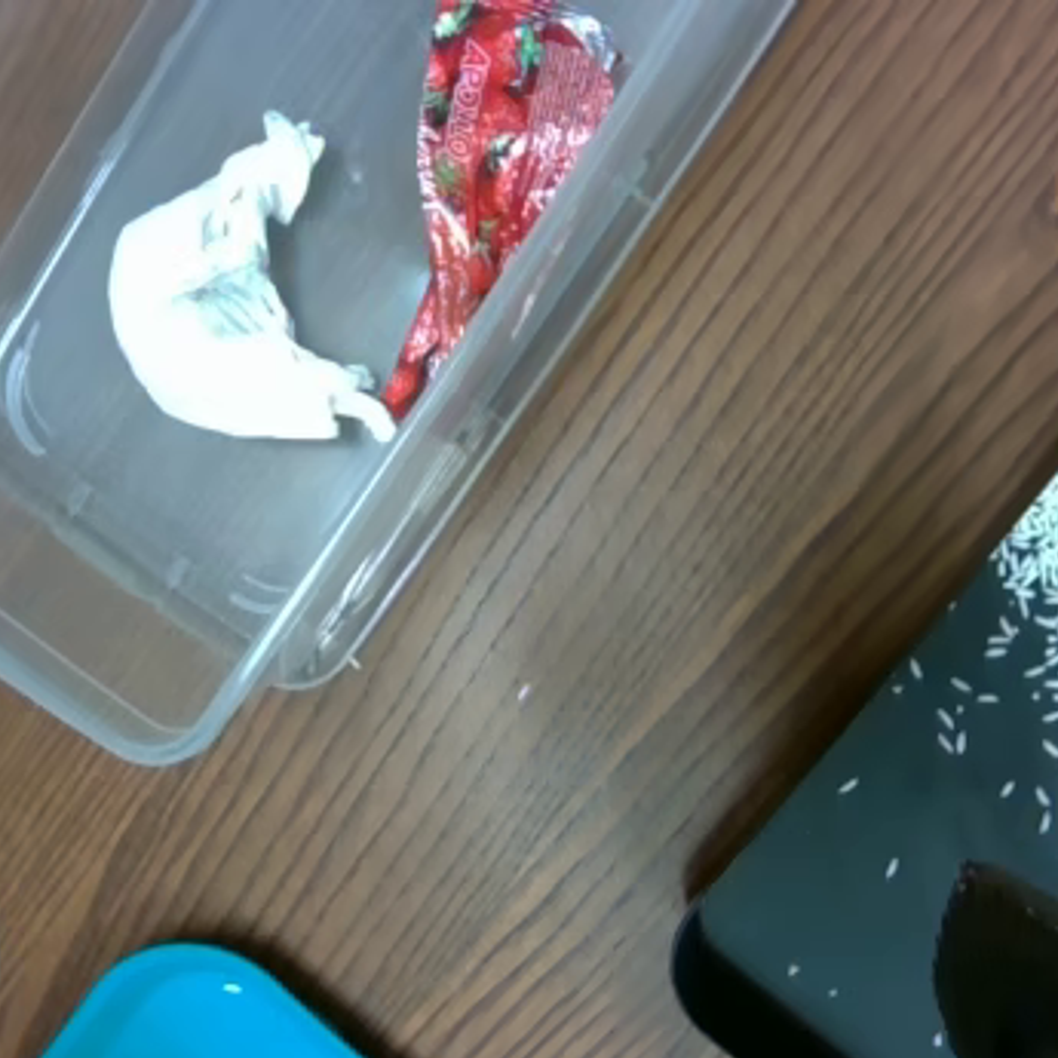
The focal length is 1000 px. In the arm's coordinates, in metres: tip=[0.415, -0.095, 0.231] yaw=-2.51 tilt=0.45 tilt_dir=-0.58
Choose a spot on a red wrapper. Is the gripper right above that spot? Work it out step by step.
Red wrapper: pixel (522, 56)
Where the gripper would land: (580, 649)
Error right in the picture ≈ -0.016 m
Error up in the picture ≈ 0.176 m
Picture right, in the arm's axes = (cos(yaw), sin(yaw)) = (cos(-2.51), sin(-2.51)) = (-0.807, -0.590)
Picture up, in the arm's axes = (-sin(yaw), cos(yaw)) = (0.590, -0.807)
Move = error right × picture right + error up × picture up = -0.016 × (-0.807, -0.590) + 0.176 × (0.590, -0.807) = (0.117, -0.133) m
Target = tip + move = (0.415, -0.095) + (0.117, -0.133) = (0.532, -0.228) m
Length of the move = √(0.117² + (-0.133)²) = 0.177 m
Lined up (within 0.02 m)? 0.177 ≥ 0.02, so no
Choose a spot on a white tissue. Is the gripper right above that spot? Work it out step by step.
White tissue: pixel (237, 381)
Where the gripper would land: (580, 649)
Error right in the picture ≈ -0.105 m
Error up in the picture ≈ 0.085 m
Picture right, in the arm's axes = (cos(yaw), sin(yaw)) = (cos(-2.51), sin(-2.51)) = (-0.807, -0.590)
Picture up, in the arm's axes = (-sin(yaw), cos(yaw)) = (0.590, -0.807)
Move = error right × picture right + error up × picture up = -0.105 × (-0.807, -0.590) + 0.085 × (0.590, -0.807) = (0.135, -0.007) m
Target = tip + move = (0.415, -0.095) + (0.135, -0.007) = (0.550, -0.102) m
Length of the move = √(0.135² + (-0.007)²) = 0.135 m
Lined up (within 0.02 m)? 0.135 ≥ 0.02, so no
